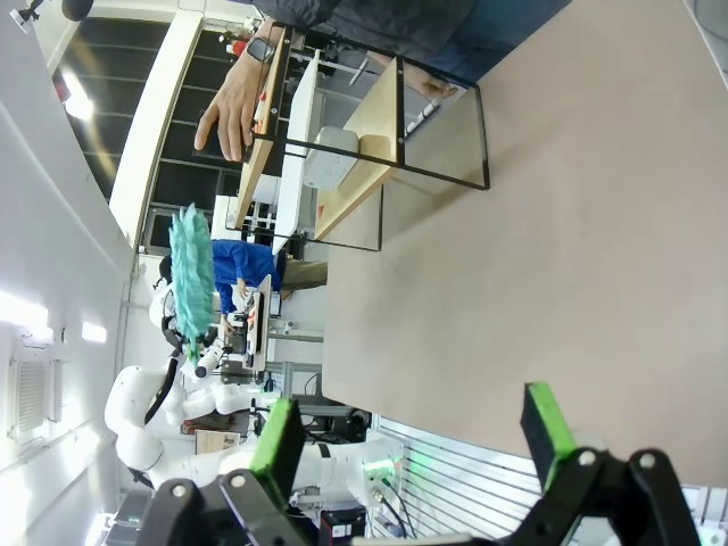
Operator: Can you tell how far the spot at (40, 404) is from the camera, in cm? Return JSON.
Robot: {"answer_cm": 239.4}
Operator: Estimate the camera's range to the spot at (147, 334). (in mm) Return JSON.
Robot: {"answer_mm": 5047}
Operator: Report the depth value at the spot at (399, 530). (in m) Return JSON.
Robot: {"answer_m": 0.909}
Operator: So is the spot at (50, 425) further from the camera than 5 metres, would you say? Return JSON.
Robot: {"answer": false}
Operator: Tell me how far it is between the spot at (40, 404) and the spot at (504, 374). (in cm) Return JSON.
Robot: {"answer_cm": 330.2}
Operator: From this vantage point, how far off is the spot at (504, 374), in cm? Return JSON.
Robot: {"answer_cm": 50.1}
